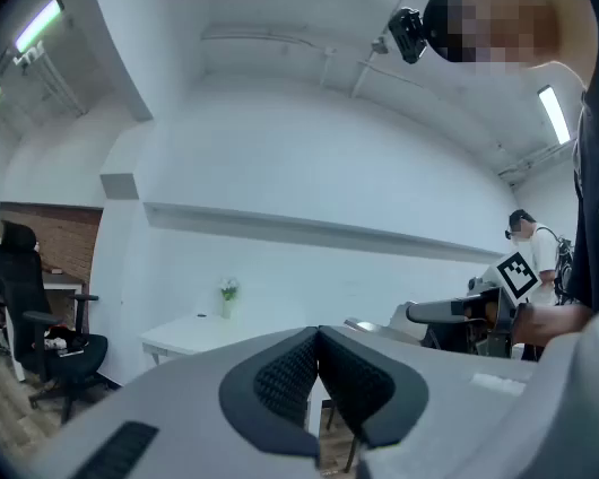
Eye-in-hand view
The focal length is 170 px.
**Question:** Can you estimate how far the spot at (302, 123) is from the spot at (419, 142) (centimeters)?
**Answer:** around 145 cm

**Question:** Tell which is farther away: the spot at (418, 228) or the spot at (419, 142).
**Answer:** the spot at (419, 142)

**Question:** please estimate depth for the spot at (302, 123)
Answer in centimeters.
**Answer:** around 140 cm

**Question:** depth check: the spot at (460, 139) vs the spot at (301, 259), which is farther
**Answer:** the spot at (460, 139)

